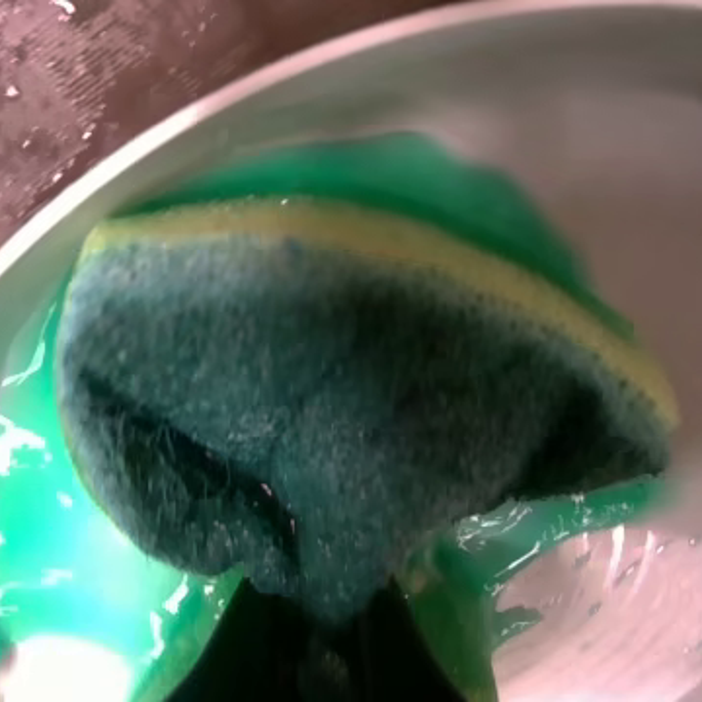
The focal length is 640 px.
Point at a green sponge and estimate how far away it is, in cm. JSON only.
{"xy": [353, 371], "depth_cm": 8.3}
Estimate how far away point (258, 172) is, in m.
0.082
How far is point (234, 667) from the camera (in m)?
0.061
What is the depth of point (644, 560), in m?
0.119
